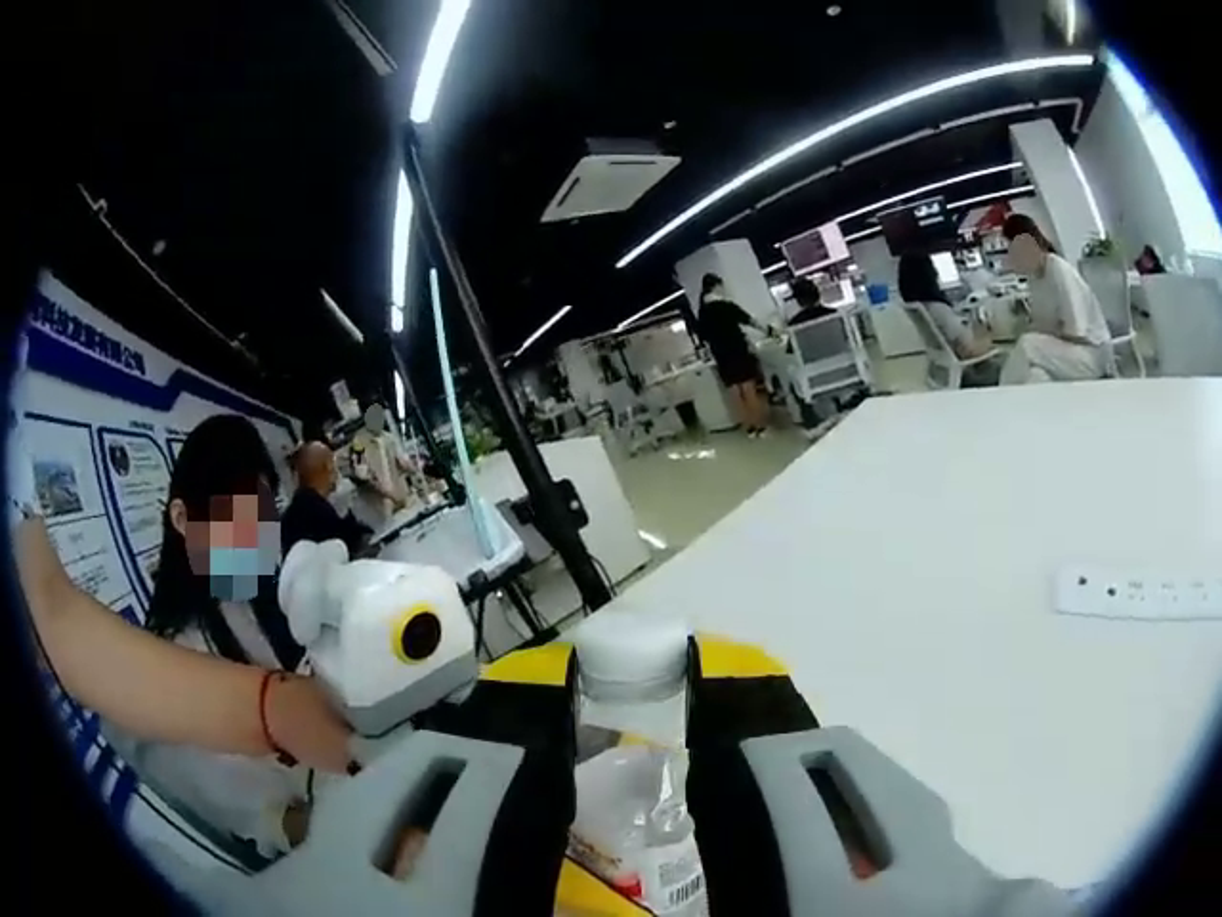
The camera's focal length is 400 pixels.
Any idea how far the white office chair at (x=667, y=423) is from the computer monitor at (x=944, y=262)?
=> 360.2 cm
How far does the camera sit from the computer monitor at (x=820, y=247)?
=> 267.7 cm
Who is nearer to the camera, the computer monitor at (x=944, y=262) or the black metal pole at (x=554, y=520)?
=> The black metal pole
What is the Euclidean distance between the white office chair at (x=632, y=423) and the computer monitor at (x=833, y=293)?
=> 282.3 cm
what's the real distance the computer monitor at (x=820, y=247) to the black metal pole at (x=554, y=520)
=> 330.4 cm
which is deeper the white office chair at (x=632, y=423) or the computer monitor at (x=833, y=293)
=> The white office chair
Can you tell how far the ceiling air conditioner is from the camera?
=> 249.4 cm
